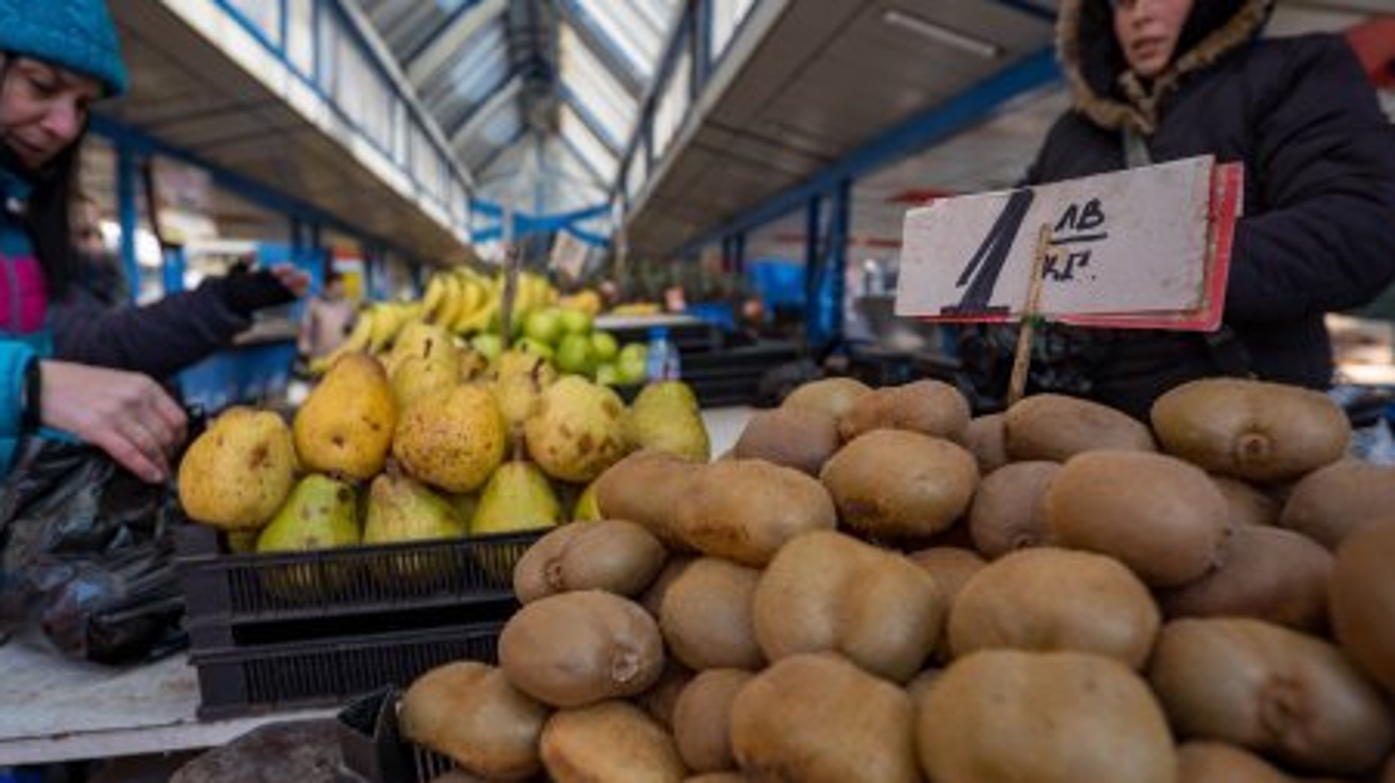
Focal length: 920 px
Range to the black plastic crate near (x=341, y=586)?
934 millimeters

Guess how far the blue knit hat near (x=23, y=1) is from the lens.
1112 millimeters

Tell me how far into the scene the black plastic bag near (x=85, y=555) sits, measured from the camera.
1034 millimeters

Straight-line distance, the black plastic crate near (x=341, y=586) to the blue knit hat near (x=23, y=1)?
829 millimeters

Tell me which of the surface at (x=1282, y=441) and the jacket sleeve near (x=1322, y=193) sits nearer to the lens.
the surface at (x=1282, y=441)

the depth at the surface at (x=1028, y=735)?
484 millimeters

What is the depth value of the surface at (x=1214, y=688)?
521 millimeters

